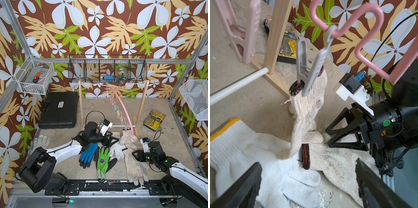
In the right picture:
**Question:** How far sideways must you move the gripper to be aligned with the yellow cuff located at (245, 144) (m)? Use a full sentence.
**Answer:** The left/right displacement of the yellow cuff located at (245, 144) relative to the tool tip is 0.113 metres left.

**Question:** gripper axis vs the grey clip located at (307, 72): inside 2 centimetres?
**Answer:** no

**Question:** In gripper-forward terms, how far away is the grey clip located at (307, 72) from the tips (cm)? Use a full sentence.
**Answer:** Along the tool axis, the grey clip located at (307, 72) sits beyond the tool tip by 6.0 centimetres.

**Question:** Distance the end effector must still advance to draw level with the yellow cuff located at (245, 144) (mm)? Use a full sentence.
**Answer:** Along where the gripper points, the separation between its tips and the yellow cuff located at (245, 144) is 89 millimetres.

